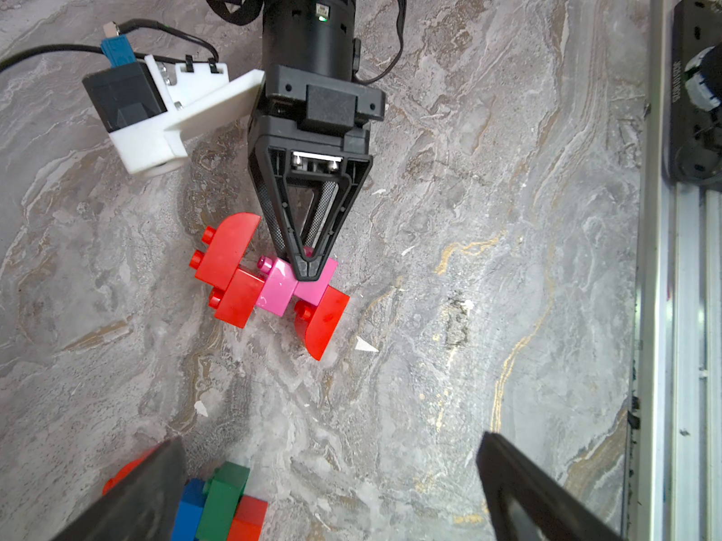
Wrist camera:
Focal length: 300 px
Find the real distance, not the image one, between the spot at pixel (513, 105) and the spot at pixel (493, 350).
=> 21.8 cm
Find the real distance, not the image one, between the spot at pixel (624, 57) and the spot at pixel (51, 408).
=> 58.9 cm
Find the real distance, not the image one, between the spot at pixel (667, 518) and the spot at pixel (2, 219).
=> 56.3 cm
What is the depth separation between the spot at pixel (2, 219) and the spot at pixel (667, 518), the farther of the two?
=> 3.8 cm
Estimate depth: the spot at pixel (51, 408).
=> 19.8 cm
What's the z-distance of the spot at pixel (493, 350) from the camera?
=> 25.8 cm
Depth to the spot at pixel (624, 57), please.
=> 34.2 cm
